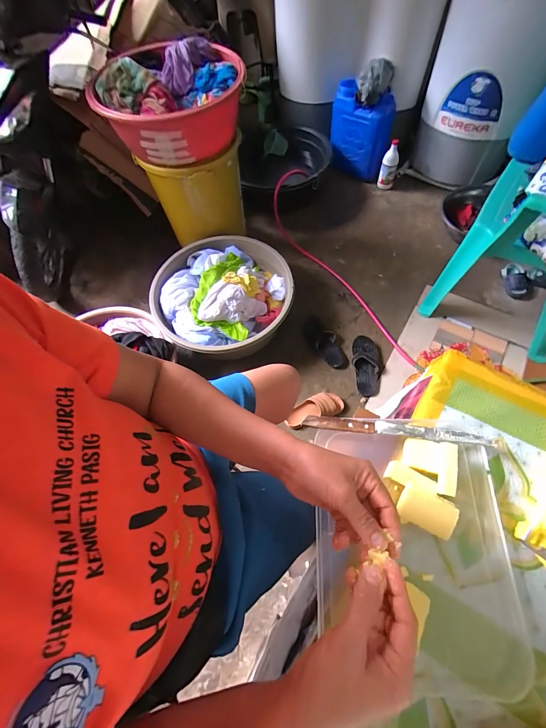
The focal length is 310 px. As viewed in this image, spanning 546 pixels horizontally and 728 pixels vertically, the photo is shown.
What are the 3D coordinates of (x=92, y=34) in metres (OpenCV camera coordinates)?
(-0.707, -1.288, 1.204)

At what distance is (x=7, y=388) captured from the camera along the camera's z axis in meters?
0.203

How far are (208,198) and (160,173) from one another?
20.8 centimetres

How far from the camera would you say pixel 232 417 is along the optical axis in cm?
36.1

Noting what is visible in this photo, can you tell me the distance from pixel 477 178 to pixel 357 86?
2.725ft

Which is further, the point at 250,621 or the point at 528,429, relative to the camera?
the point at 250,621

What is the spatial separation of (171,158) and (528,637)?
4.867 feet

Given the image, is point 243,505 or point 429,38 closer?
point 243,505

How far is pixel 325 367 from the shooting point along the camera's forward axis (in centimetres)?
137.0

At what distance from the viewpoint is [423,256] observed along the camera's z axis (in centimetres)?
169.2

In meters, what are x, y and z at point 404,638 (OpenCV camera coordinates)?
(0.103, 0.214, 0.240)

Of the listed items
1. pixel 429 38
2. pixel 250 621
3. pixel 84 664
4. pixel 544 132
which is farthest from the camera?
pixel 429 38

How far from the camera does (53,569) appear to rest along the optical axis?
189mm

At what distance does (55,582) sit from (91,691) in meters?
0.072

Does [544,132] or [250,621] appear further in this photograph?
[544,132]

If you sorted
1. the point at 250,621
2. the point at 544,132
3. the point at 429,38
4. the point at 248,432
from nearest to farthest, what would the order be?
the point at 248,432
the point at 250,621
the point at 544,132
the point at 429,38

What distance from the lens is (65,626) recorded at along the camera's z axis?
0.611 ft

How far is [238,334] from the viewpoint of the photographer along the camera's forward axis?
4.356ft

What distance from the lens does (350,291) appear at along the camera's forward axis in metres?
1.548

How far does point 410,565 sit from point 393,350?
1065 mm

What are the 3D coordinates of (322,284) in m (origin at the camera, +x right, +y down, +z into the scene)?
(0.262, -0.421, 1.629)

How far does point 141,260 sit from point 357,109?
1.389m

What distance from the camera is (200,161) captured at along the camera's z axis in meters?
1.166
